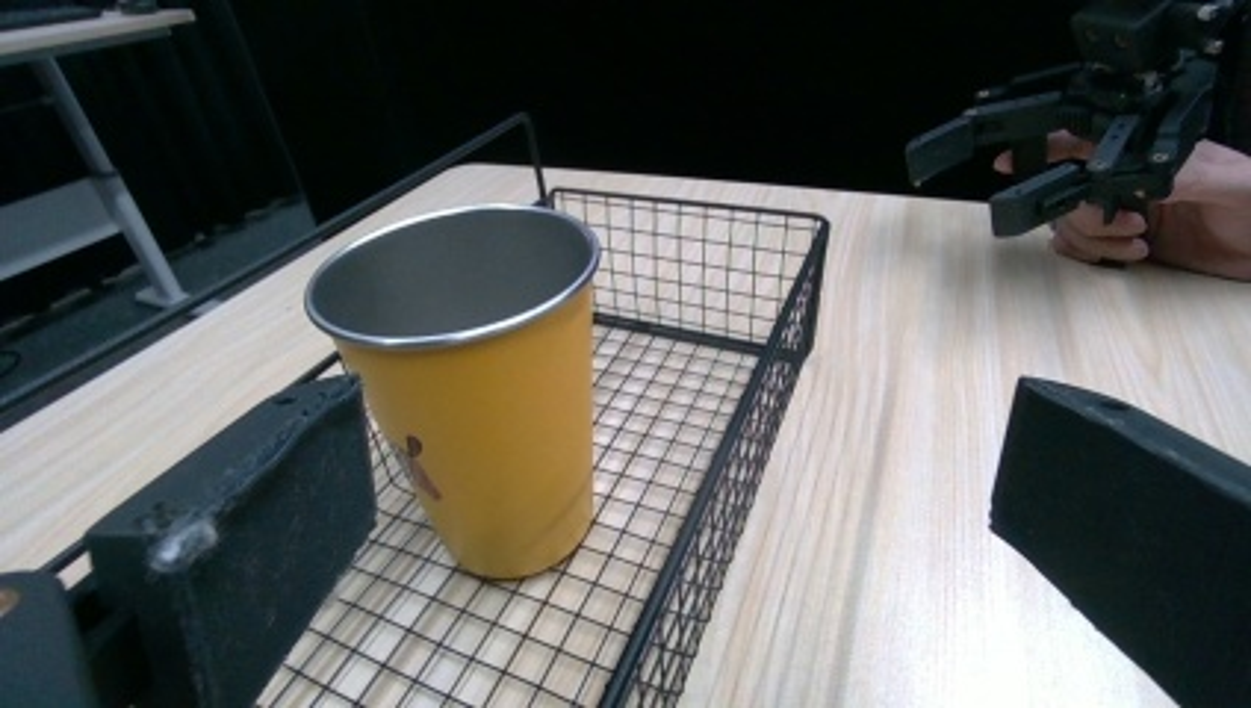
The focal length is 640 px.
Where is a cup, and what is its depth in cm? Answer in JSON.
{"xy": [473, 399], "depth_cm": 17.0}
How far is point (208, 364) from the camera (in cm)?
37.1
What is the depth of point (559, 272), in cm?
21.9
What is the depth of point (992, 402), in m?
0.297
